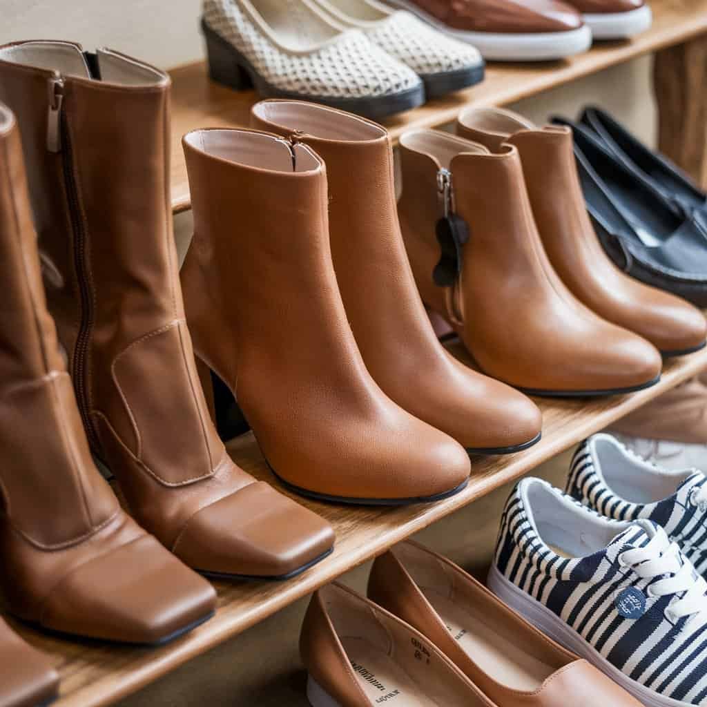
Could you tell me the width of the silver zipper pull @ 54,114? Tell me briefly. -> Probably around 0.7 cm.
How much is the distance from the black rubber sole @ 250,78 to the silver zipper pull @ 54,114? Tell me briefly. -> ~31.0 cm
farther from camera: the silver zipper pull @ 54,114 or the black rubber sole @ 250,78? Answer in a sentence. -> The black rubber sole is further.
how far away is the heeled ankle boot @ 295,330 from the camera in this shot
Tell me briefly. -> Maybe 84.9 cm.
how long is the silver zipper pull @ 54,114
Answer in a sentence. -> It's about 3.9 cm long.
